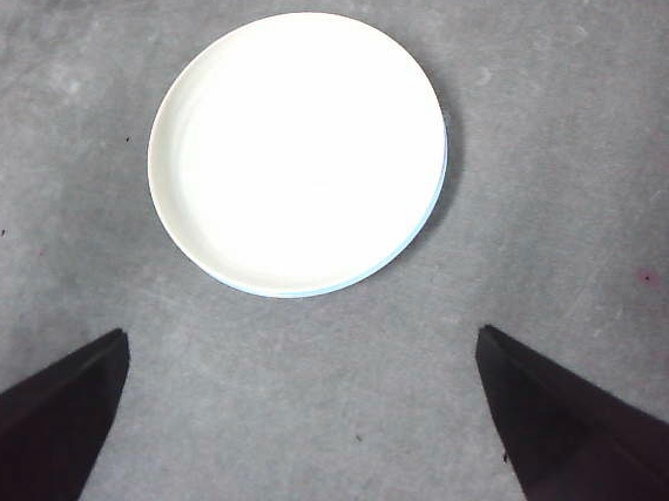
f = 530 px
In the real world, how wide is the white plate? I'd put it at 0.213m.
